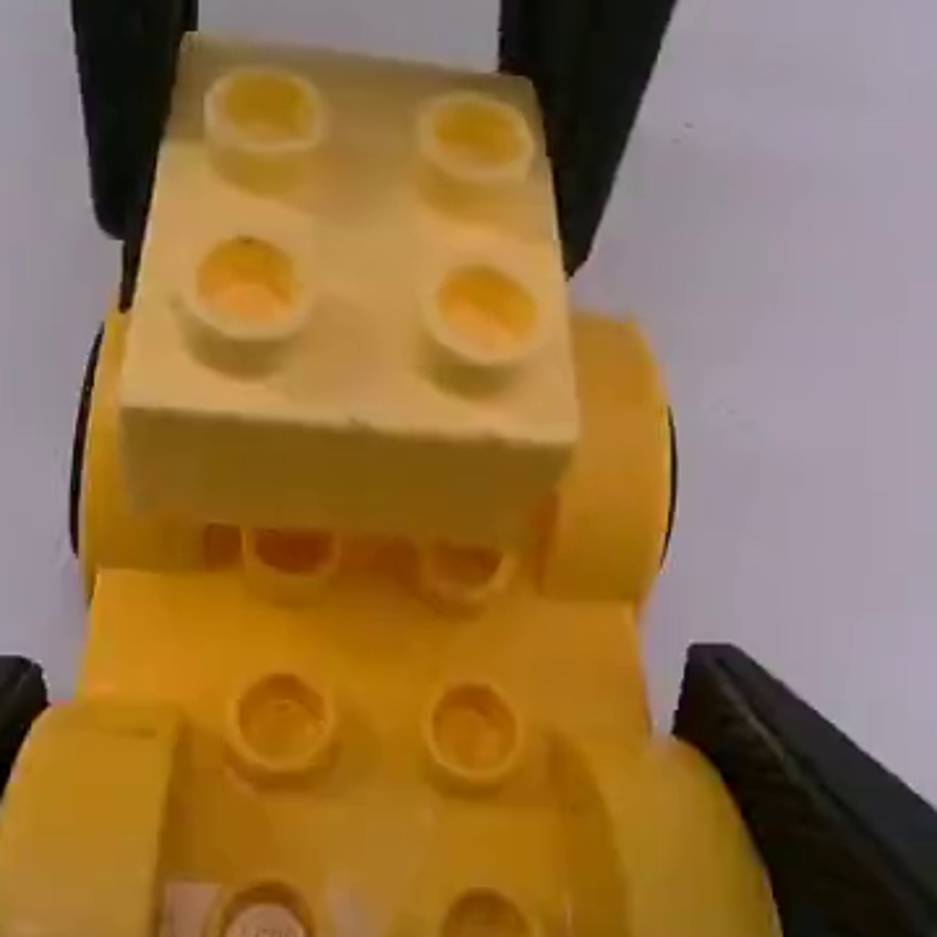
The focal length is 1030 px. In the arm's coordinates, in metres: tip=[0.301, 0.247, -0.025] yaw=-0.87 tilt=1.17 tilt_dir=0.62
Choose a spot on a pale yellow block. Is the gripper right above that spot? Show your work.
Pale yellow block: pixel (358, 246)
Spot straight below the gripper: (375, 711)
Gap right in the image ≈ -0.009 m
Gap up in the image ≈ 0.019 m
Image right, in the arm's axes = (cos(yaw), sin(yaw)) = (cos(-0.87), sin(-0.87)) = (0.645, -0.764)
Image up, in the arm's axes = (-sin(yaw), cos(yaw)) = (0.764, 0.645)
Move = gap right × image right + gap up × image up = -0.009 × (0.645, -0.764) + 0.019 × (0.764, 0.645) = (0.009, 0.019) m
New position = tip + move = (0.301, 0.247) + (0.009, 0.019) = (0.310, 0.266) m
Distance to move = √(0.009² + 0.019²) = 0.021 m
Lined up (within 0.02 m)? 0.021 ≥ 0.02, so no
